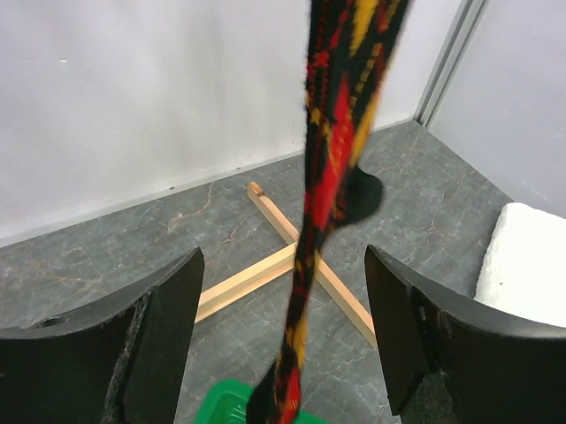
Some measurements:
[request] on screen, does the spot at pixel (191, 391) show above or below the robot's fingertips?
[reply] Below.
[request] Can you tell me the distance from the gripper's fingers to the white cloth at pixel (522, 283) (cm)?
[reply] Approx. 38.7 centimeters.
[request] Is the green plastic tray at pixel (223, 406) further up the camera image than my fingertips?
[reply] No.
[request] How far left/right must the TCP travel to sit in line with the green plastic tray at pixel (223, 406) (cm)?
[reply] 5.4 centimeters left.
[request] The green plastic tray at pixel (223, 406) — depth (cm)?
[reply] Approx. 29.6 centimeters.
